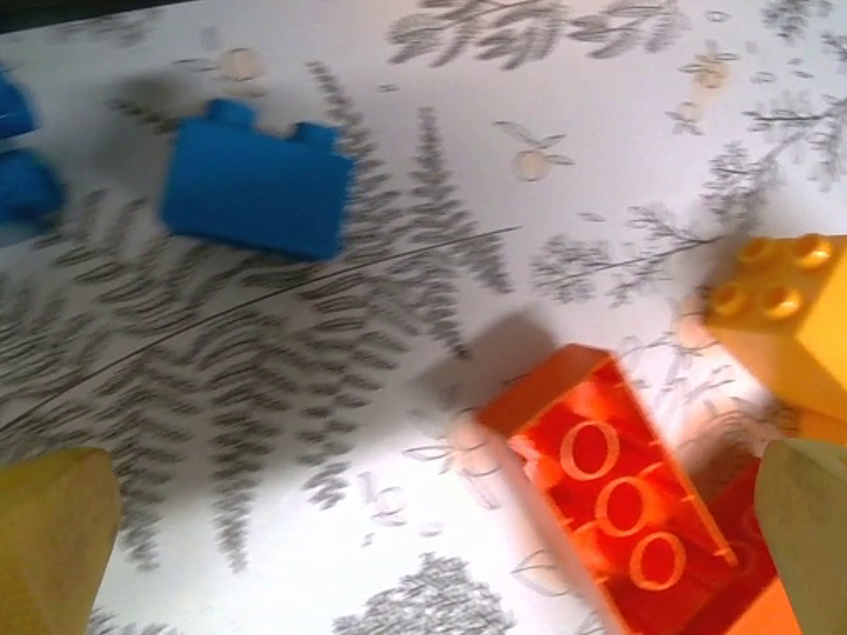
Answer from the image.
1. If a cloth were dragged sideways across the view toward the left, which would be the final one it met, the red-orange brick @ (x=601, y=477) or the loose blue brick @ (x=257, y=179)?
the loose blue brick
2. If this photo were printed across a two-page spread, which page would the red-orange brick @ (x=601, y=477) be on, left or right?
right
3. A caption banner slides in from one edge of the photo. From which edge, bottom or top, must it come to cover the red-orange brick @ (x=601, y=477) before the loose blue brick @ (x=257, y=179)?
bottom
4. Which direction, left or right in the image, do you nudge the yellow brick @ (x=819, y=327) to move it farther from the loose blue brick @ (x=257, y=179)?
right
